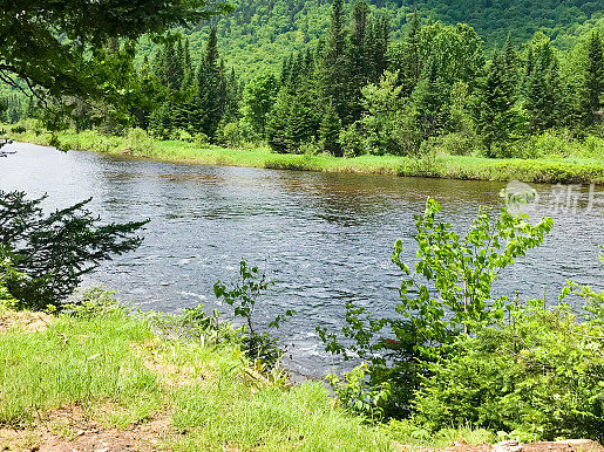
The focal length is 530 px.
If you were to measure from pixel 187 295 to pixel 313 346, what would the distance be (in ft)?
12.8

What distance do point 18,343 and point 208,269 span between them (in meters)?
10.1

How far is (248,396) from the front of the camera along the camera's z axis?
198 inches

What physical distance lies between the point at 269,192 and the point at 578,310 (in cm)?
2392

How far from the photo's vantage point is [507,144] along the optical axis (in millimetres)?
58757

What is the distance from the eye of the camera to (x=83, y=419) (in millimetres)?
4148

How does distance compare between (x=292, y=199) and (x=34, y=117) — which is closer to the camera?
(x=34, y=117)

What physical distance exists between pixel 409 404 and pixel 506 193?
1218 inches

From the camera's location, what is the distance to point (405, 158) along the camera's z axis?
177ft

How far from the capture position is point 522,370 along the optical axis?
5.67m

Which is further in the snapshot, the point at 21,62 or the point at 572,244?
the point at 572,244

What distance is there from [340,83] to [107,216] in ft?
196

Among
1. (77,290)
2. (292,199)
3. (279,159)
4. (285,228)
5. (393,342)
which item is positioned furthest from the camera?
(279,159)

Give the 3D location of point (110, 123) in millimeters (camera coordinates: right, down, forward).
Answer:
(-3593, -1937, 9818)

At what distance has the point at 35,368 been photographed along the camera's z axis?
4615 mm

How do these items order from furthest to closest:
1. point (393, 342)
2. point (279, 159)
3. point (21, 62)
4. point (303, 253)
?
point (279, 159), point (303, 253), point (21, 62), point (393, 342)

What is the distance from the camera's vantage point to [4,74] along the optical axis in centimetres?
941

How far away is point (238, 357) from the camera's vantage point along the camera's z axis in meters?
6.66

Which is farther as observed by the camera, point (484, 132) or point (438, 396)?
point (484, 132)

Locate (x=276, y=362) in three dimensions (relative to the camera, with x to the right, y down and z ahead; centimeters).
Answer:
(-41, 215, 852)

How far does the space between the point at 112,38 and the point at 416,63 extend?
75.7 metres

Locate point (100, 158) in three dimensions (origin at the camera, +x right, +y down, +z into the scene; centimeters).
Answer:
(-2069, -697, 5376)

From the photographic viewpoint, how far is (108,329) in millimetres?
6423
